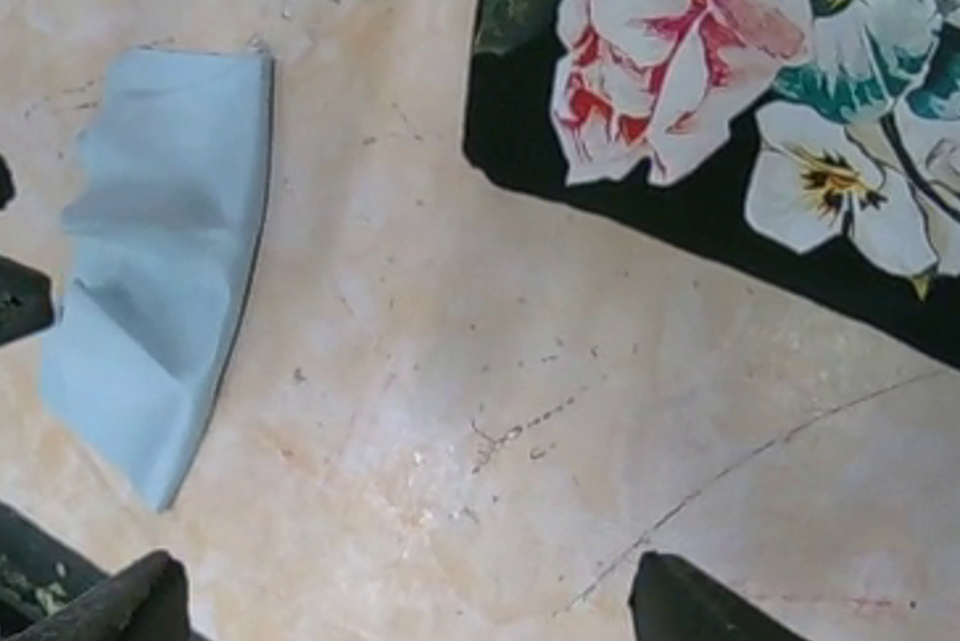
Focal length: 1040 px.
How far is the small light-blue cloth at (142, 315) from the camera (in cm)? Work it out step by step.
Real span ≈ 12.5 cm
Opposite edges: (112, 464), (197, 53)
Span in the image = √((197 − 112)² + (464 − 53)²) = 420 px
Depth = focal length × real span ÷ span in the image = 1040 × 12.5 ÷ 420 = 31.0 cm
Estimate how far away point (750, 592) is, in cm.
22.0
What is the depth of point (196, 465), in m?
0.303
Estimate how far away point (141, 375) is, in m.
0.307
